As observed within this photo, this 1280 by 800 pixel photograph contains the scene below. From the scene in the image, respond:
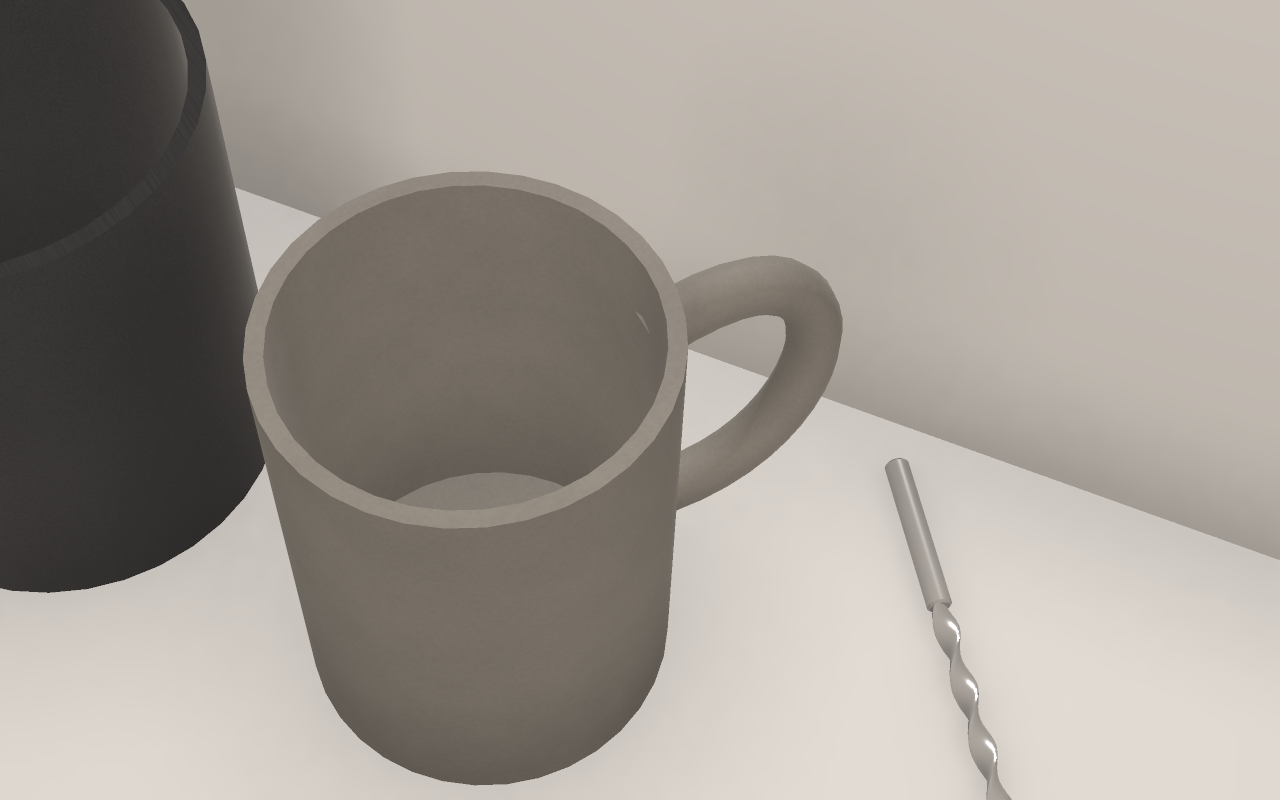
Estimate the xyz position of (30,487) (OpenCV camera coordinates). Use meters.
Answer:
(-0.106, 0.015, 0.337)

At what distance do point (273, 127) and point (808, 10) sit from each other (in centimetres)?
13.5

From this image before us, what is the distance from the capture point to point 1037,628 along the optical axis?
367mm

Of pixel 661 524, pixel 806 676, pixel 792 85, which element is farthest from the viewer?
pixel 806 676

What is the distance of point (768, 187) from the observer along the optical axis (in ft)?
1.159

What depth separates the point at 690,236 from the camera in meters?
0.374

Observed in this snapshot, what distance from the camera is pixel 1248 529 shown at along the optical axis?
0.374 metres

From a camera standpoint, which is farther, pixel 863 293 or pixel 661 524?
pixel 863 293

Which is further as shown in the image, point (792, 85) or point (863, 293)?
point (863, 293)

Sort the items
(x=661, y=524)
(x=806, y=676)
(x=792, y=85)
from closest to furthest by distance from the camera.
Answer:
(x=661, y=524)
(x=792, y=85)
(x=806, y=676)

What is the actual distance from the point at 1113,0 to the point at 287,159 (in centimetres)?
18.8

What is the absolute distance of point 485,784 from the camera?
0.347 m

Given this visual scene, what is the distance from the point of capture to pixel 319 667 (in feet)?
1.140

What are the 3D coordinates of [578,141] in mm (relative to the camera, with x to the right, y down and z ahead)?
(-12, -49, 365)

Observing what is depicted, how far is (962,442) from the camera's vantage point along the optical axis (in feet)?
1.278

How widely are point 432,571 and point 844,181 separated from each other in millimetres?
110

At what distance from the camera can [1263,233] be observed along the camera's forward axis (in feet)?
1.027

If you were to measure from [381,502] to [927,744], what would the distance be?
0.419 feet

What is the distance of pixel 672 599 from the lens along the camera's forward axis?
369 millimetres

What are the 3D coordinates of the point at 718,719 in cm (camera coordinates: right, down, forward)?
(1.4, 5.9, 35.5)

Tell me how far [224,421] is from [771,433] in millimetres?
101

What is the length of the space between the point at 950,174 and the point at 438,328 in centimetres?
9.2

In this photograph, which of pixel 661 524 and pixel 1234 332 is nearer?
pixel 661 524
